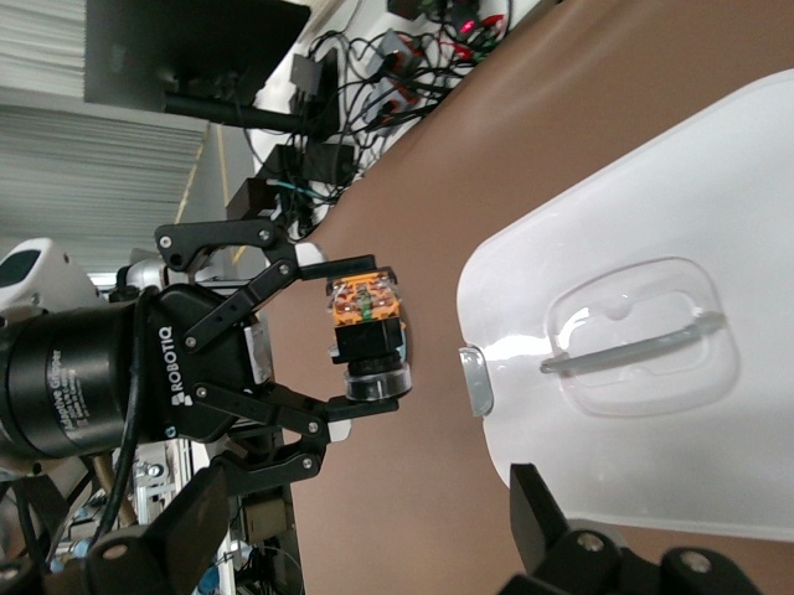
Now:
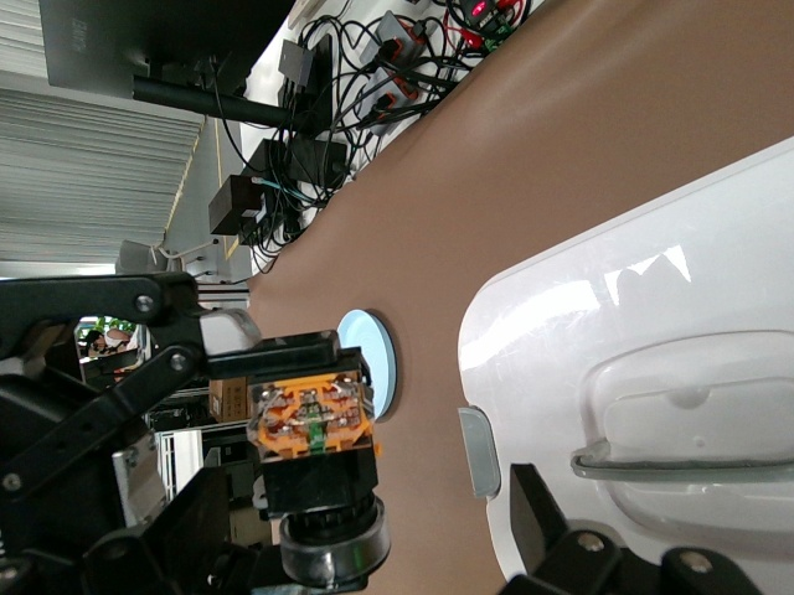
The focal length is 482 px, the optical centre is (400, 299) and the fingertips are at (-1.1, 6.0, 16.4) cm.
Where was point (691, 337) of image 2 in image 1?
[620, 270]
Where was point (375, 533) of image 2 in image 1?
[401, 373]
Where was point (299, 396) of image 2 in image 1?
[356, 287]
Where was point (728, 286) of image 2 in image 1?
[644, 229]
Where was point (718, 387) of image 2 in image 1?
[637, 302]
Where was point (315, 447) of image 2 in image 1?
[366, 317]
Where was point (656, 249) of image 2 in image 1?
[598, 207]
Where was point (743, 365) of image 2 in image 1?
[653, 284]
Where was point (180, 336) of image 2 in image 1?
[283, 255]
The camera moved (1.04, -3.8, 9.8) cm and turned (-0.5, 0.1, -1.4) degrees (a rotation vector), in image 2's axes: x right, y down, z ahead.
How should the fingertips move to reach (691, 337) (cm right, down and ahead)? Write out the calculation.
Match in image 1: (620, 270)
Lens distortion: small
Without the rotation = (620, 270) rotated by (0.5, -0.1, 1.4) degrees = (620, 271)
Parallax in x = 620 − 691 = -71 px
Pixels from centre = 620 − 400 = 220 px
Depth = (focal length × move right − pixels from centre × move ahead) / parallax = (482 × 1.04 − 220 × 9.8) / (-71) = (501.28 − 2156) / (-71) = -1654.72 / (-71) = 23.3 cm
Right of the camera ≈ 14.2 cm
Down from the camera ≈ 1.9 cm
From the fingertips = (right, down, depth) − fingertips = (14.2, 1.9, 23.3) − (-1.1, 6.0, 16.4) = (15.3, -4.1, 6.9) cm
Between the fingers? no
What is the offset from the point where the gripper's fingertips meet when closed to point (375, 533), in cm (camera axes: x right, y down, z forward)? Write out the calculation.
Match in image 1: (401, 373)
Lens distortion: small
Without the rotation = (401, 373) rotated by (0.5, -0.1, 1.4) degrees = (398, 369)
Parallax in y = 369 − 533 = -164 px
Pixels from centre = 369 − 299 = 70 px
Depth = (focal length × move down − pixels from centre × move ahead) / parallax = (482 × (-3.8) − 70 × 9.8) / (-164) = (-1831.6 − 686) / (-164) = -2517.6 / (-164) = 15.4 cm
Right of the camera = (x − centre x) × depth / focal length = (375 − 400) × 15.4 / 482 = -0.8 cm
Down from the camera = (y − centre y) × depth / focal length = (533 − 299) × 15.4 / 482 = 7.5 cm
From the fingertips = (right, down, depth) − fingertips = (-0.8, 7.5, 15.4) − (-1.1, 6.0, 16.4) = (0.3, 1.5, -1.0) cm
Between the fingers? maybe
